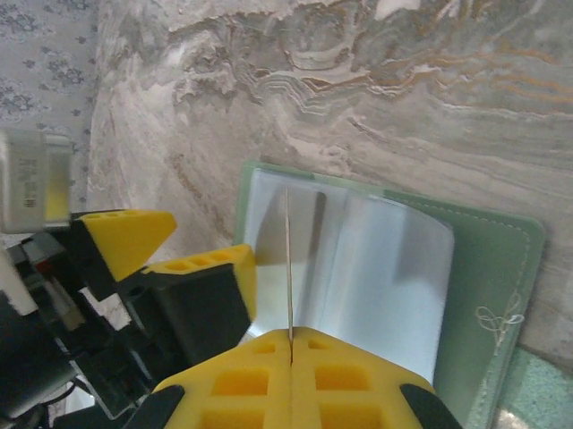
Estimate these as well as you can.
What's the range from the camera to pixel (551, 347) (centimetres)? It's 10.6 centimetres away.
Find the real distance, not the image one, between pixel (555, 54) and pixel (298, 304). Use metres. It's about 0.149 metres.
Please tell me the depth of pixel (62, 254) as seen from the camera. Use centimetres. Looks like 17.7 centimetres.
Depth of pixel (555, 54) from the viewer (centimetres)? 10.7 centimetres.
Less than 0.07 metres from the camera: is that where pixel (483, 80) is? no
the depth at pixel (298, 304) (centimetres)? About 18.8 centimetres from the camera.
